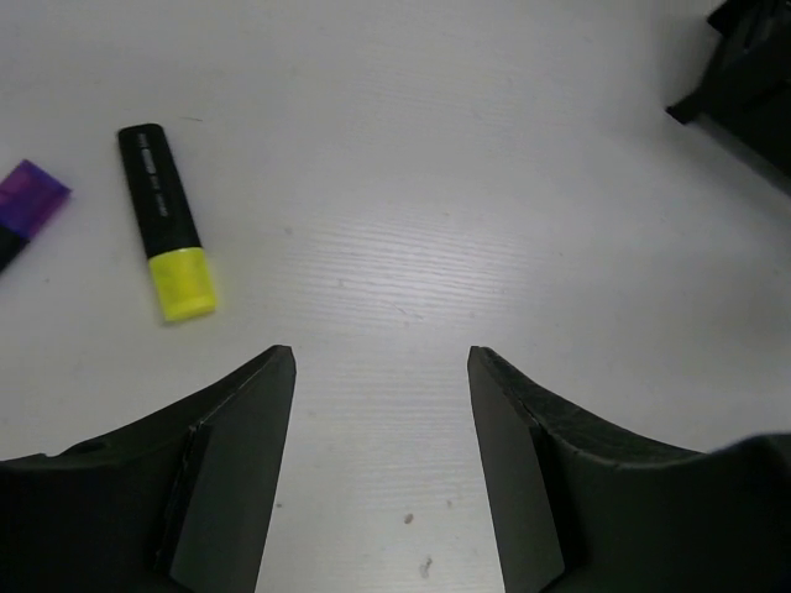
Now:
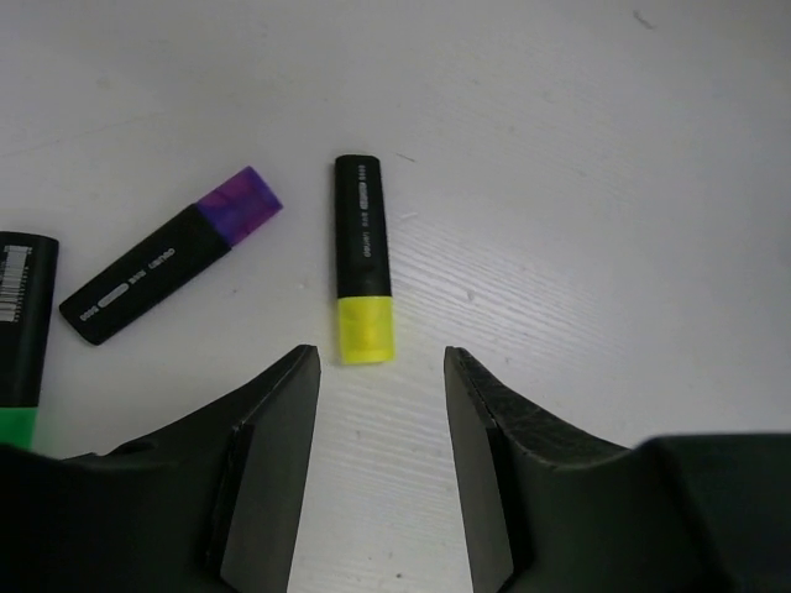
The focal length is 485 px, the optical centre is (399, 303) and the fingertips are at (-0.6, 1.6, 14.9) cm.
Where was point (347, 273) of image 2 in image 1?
[150, 236]
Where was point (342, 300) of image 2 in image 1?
[152, 261]
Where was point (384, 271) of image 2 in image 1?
[188, 225]
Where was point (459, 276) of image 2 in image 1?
[274, 216]
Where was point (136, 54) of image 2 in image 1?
out of view
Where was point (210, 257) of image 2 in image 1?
[10, 253]
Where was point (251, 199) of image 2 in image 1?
[35, 190]
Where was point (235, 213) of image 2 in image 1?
[22, 206]
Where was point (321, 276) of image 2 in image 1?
[130, 246]
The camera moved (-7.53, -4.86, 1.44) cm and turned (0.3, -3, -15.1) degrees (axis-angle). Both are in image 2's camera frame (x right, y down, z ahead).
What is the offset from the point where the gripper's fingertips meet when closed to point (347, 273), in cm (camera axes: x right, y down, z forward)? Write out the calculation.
Same point in image 1: (150, 236)
Lens distortion: small
With the camera's turn undone = (150, 236) rotated by (-0.3, 3, 15.1) degrees = (206, 182)
Shift in x = 206 - 347 = -141 px
Pixels from centre = 206 - 399 = -193 px
Depth = (focal length * move right - pixels from centre * move ahead) / shift = (485 * (-7.53) - (-193) * 1.44) / (-141) = (-3652.05 - (-277.92)) / (-141) = -3374.13 / (-141) = 23.9 cm
Right of the camera = (x - centre x) * depth / focal length = (347 - 399) * 23.9 / 485 = -2.6 cm
Down from the camera = (y - centre y) * depth / focal length = (273 - 303) * 23.9 / 485 = -1.5 cm
Offset = (right, down, depth) - fingertips = (-2.6, -1.5, 23.9) - (-0.6, 1.6, 14.9) = (-2.0, -3.1, 9.0) cm
Between the fingers? no
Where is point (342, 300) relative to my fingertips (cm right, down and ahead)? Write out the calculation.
Same point in image 1: (152, 261)
Lens distortion: small
With the camera's turn undone = (152, 261) rotated by (-0.3, 3, 15.1) degrees = (202, 206)
Shift in x = 202 - 342 = -140 px
Pixels from centre = 202 - 399 = -197 px
Depth = (focal length * move right - pixels from centre * move ahead) / shift = (485 * (-7.53) - (-197) * 1.44) / (-140) = (-3652.05 - (-283.68)) / (-140) = -3368.37 / (-140) = 24.1 cm
Right of the camera = (x - centre x) * depth / focal length = (342 - 399) * 24.1 / 485 = -2.8 cm
Down from the camera = (y - centre y) * depth / focal length = (300 - 303) * 24.1 / 485 = -0.1 cm
Offset = (right, down, depth) - fingertips = (-2.8, -0.1, 24.1) - (-0.6, 1.6, 14.9) = (-2.2, -1.7, 9.2) cm
Between the fingers? no
